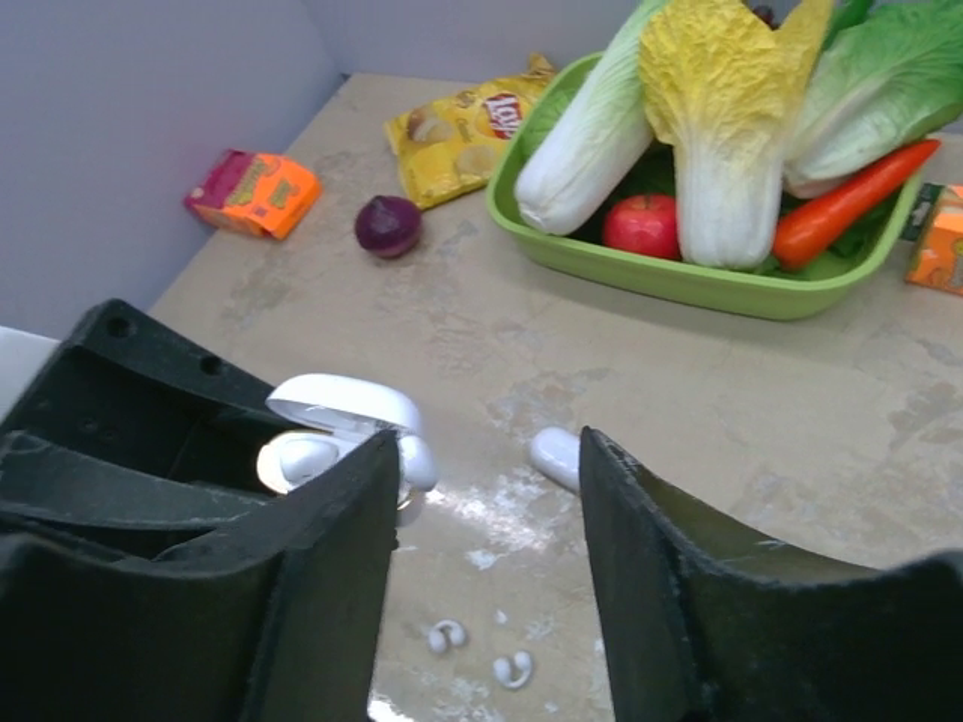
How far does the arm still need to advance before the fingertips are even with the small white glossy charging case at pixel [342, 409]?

25 millimetres

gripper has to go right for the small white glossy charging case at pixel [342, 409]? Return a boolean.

false

